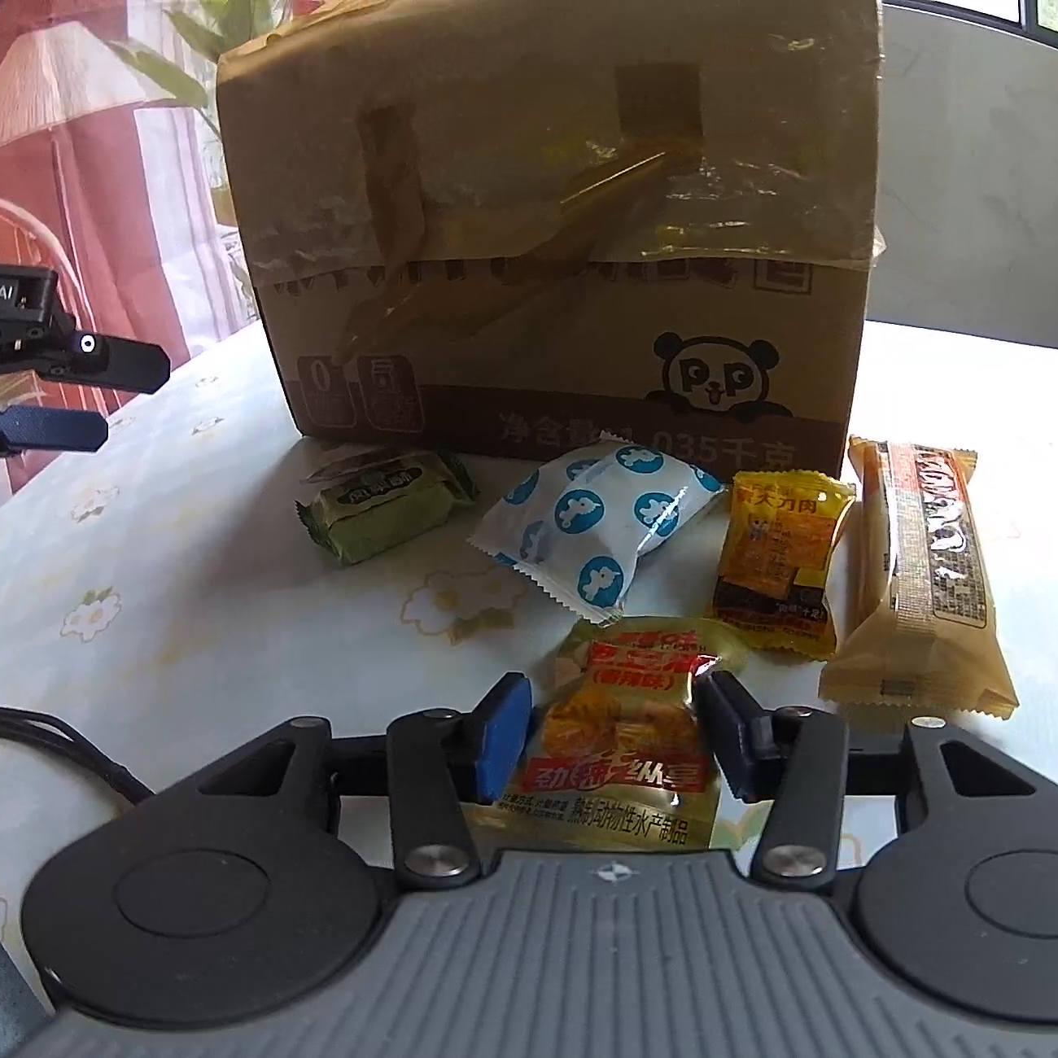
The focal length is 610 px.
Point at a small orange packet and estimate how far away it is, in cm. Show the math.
Pixel: (783, 561)
Edges: (721, 552), (829, 566)
Size in the image = √((829 − 721)² + (566 − 552)²) = 109 px
Actual size ≈ 3.4 cm
Depth = focal length × actual size / size in the image = 610 × 3.4 / 109 = 19.0 cm
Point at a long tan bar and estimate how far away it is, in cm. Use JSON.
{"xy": [919, 578], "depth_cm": 16.0}
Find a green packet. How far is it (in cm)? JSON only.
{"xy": [385, 509], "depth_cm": 22.9}
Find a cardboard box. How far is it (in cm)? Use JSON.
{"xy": [554, 220], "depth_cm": 19.3}
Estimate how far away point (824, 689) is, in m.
0.16
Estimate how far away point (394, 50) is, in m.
0.16
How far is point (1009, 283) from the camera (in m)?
1.24
